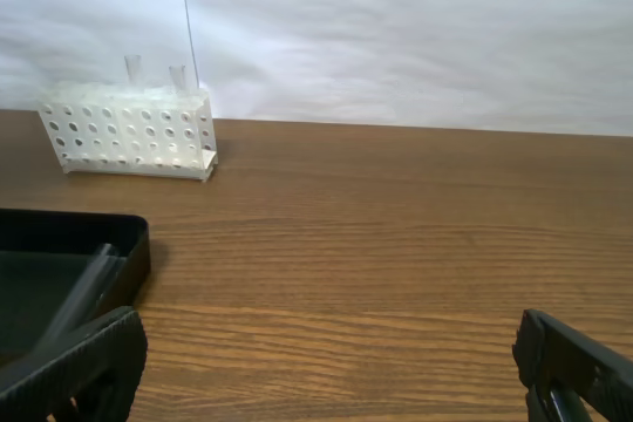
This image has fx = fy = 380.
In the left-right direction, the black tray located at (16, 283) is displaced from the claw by 265 millimetres to the left.
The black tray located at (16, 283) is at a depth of 308 millimetres.
